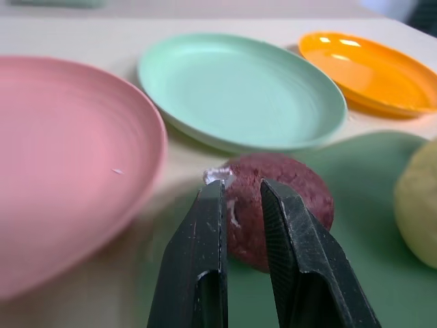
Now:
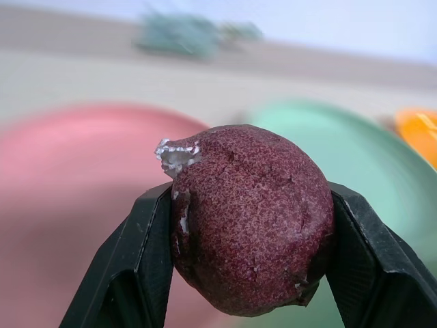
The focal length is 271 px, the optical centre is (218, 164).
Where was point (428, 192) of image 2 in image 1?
[324, 99]
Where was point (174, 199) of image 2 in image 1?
on the gripper
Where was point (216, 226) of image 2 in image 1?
moved
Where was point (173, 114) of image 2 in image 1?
[54, 62]
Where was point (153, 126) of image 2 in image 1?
[34, 79]
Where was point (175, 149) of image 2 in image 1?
moved
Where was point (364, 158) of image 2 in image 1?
[268, 80]
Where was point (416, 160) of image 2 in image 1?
[313, 74]
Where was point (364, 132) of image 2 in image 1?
[267, 57]
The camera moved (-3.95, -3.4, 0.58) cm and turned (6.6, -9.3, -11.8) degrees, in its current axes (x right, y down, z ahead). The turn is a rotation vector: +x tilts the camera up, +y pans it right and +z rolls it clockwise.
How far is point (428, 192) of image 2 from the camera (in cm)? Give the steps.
Same point in image 1: (324, 99)
Lens distortion: too large to triangulate
Depth by eye: about 25.1 cm
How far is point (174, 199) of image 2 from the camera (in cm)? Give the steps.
Same point in image 1: it moves with the camera, so can't triangulate
Depth by eye: about 8.1 cm
